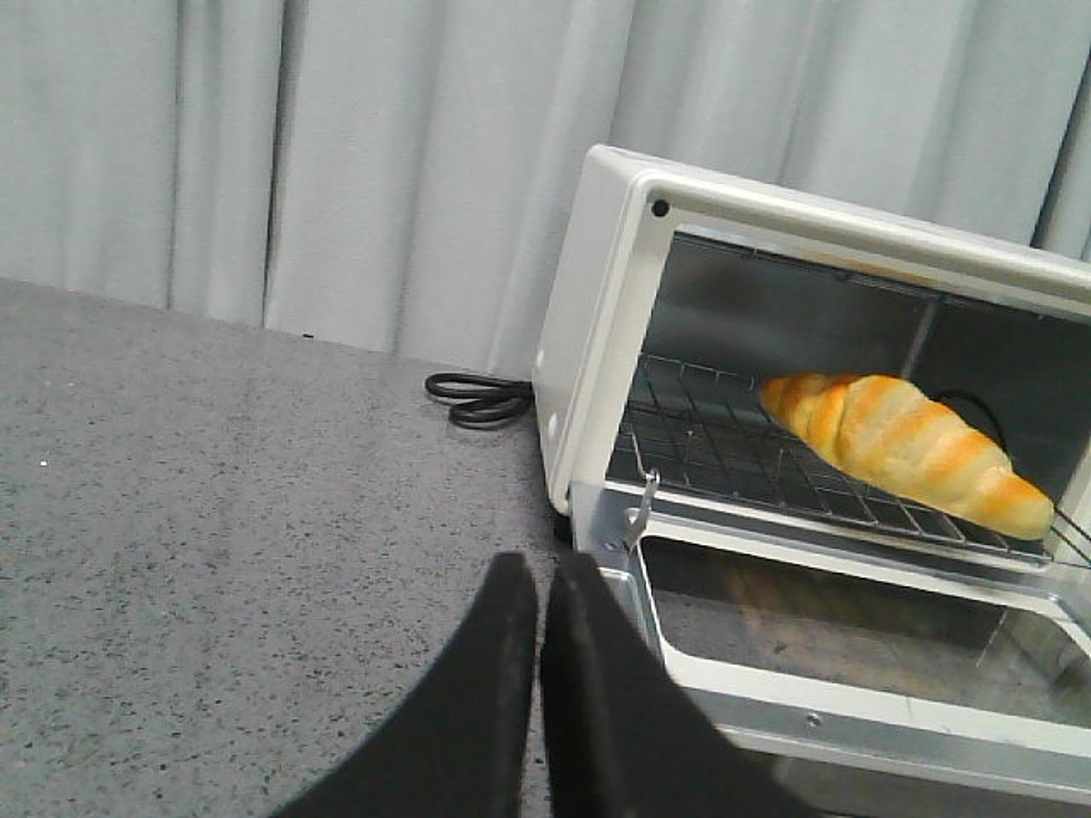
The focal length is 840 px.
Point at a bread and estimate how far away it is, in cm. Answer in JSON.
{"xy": [873, 426], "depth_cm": 42.5}
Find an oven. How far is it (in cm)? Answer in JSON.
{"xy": [892, 648], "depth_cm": 43.3}
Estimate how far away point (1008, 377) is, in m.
0.536
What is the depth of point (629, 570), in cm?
37.2
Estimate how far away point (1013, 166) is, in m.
0.712
